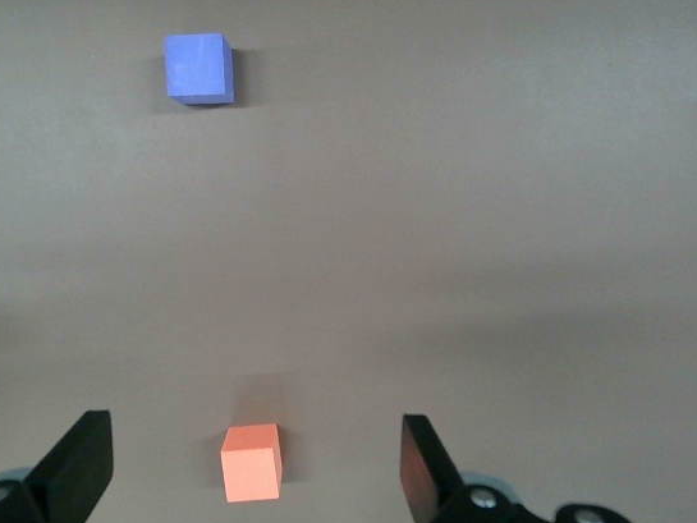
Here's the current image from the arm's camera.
The breadth of the orange block at (252, 458) is about 0.07 metres.
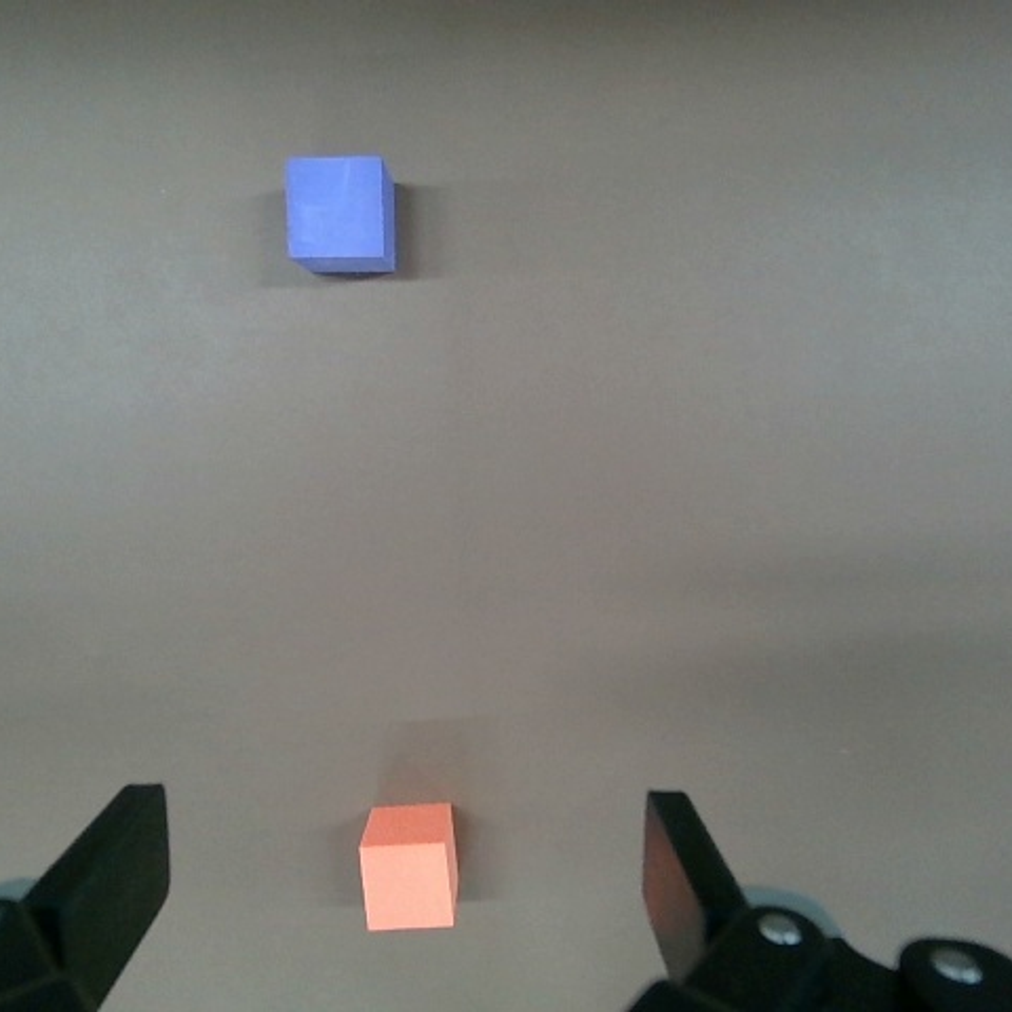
The breadth of the blue block at (342, 199) is about 0.07 metres.
